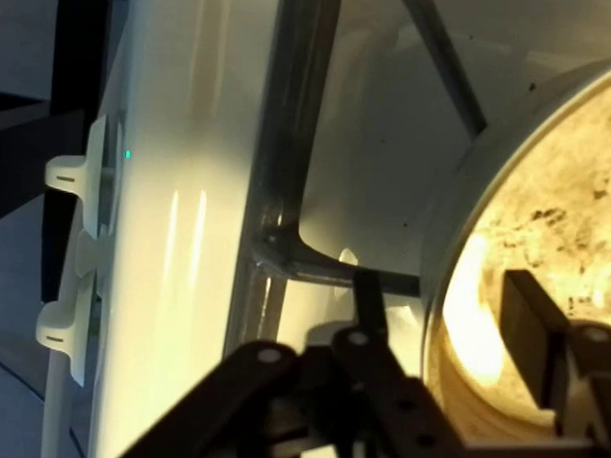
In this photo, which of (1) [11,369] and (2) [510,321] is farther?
(1) [11,369]

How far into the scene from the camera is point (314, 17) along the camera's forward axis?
199 mm

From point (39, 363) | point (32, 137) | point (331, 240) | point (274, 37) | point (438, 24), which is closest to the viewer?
point (438, 24)

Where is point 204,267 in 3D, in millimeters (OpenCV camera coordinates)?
(-37, 14, 222)

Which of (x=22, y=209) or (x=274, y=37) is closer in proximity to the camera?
(x=274, y=37)

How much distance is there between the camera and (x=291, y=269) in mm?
210

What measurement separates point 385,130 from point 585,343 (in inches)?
5.69

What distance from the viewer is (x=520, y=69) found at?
0.793 feet

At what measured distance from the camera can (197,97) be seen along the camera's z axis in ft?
0.67

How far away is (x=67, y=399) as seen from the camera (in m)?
0.39

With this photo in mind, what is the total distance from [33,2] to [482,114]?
3.344 feet

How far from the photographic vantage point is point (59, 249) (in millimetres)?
1081

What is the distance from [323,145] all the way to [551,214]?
0.09m

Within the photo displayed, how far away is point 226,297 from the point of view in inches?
8.95

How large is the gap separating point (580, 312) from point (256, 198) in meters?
0.12

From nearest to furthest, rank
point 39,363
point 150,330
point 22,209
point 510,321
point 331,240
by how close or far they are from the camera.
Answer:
1. point 510,321
2. point 150,330
3. point 331,240
4. point 22,209
5. point 39,363

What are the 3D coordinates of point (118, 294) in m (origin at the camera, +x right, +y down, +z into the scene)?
(-0.068, 0.024, 0.223)

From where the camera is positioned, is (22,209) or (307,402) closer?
(307,402)

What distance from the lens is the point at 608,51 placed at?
0.791 feet

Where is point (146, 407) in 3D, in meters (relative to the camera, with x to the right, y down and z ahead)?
(-0.061, 0.069, 0.235)

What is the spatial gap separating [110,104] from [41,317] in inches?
4.19

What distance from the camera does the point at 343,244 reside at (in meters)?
0.26

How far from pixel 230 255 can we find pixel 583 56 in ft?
0.54
